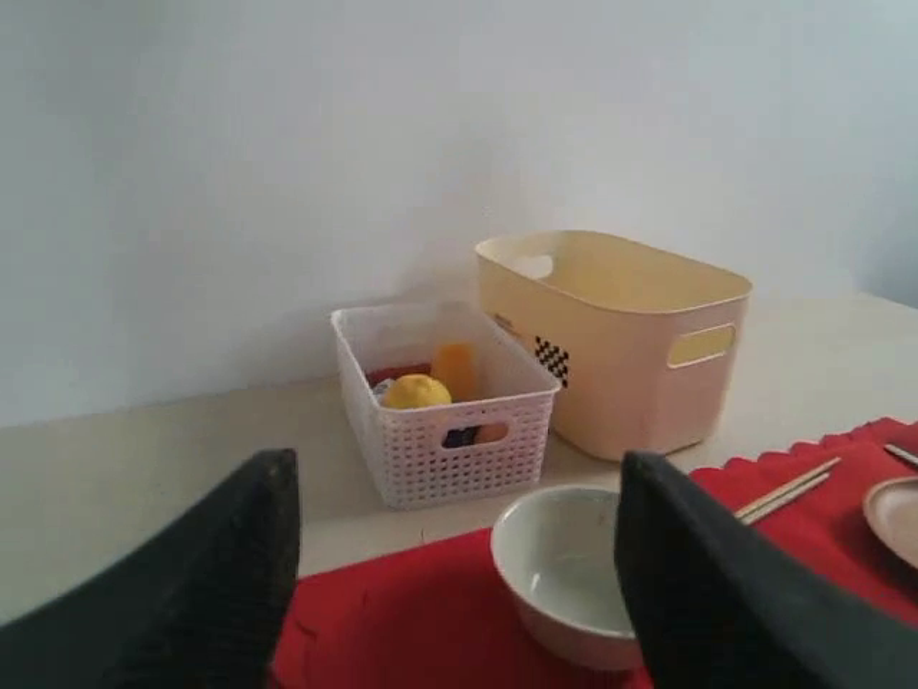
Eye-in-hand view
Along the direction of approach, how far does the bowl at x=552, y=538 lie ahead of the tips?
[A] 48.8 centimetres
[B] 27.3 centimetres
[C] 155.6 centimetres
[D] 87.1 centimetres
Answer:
[B] 27.3 centimetres
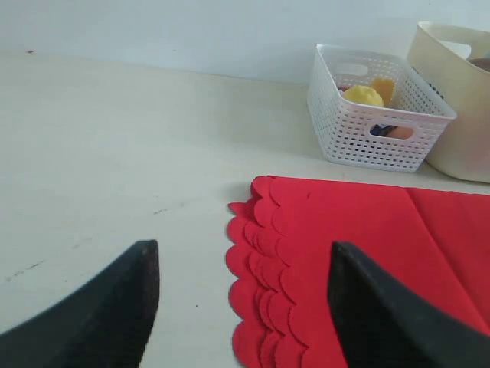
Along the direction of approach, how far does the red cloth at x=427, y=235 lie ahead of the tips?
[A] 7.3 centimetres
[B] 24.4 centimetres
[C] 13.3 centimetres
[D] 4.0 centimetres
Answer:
[B] 24.4 centimetres
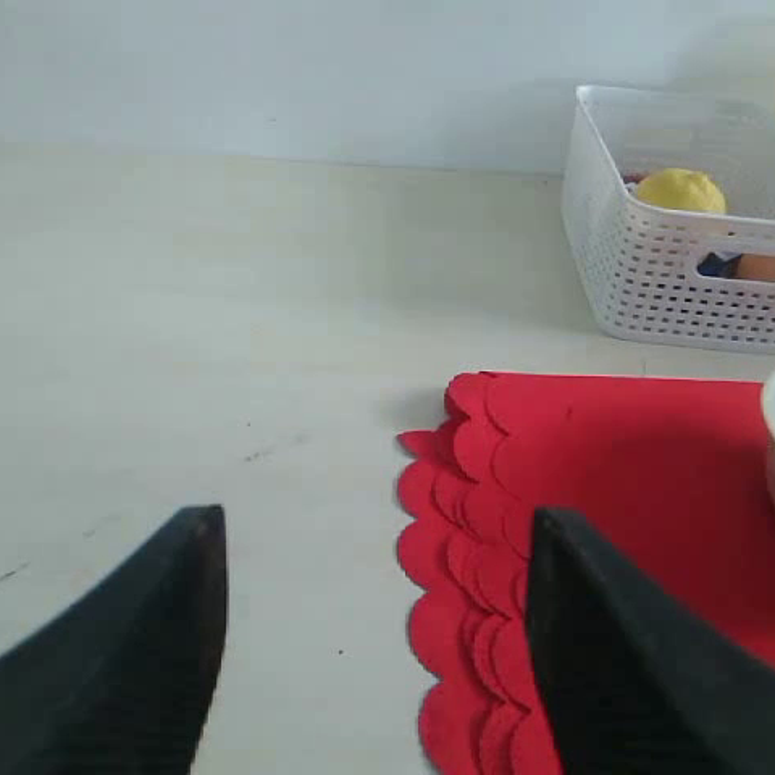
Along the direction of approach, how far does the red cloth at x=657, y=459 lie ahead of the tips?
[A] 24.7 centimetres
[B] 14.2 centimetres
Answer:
[A] 24.7 centimetres
